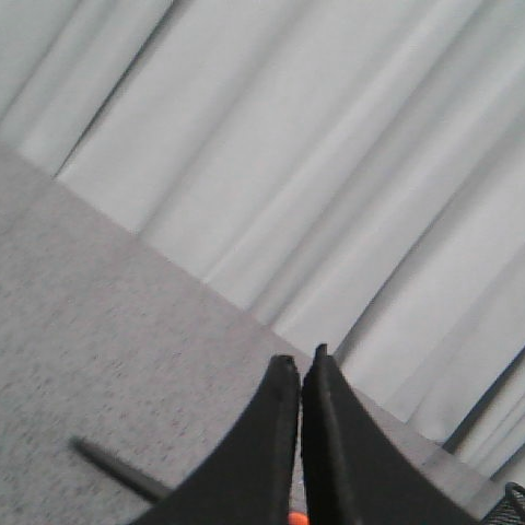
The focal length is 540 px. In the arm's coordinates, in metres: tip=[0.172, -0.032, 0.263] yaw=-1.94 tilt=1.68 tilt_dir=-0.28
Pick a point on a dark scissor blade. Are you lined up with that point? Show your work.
Dark scissor blade: pixel (119, 471)
Spot straight below the gripper: below the picture
Gap right in the picture ≈ 0.008 m
Gap up in the picture ≈ 0.155 m
Picture right, in the arm's axes = (cos(yaw), sin(yaw)) = (cos(-1.94), sin(-1.94)) = (-0.361, -0.933)
Picture up, in the arm's axes = (-sin(yaw), cos(yaw)) = (0.933, -0.361)
Move = gap right · picture right + gap up · picture up = 0.008 · (-0.361, -0.933) + 0.155 · (0.933, -0.361) = (0.142, -0.063) m
New position = tip + move = (0.172, -0.032) + (0.142, -0.063) = (0.314, -0.095) m
Length of the move = √(0.142² + (-0.063)²) = 0.155 m
Lined up (within 0.02 m)? 0.155 ≥ 0.02, so no
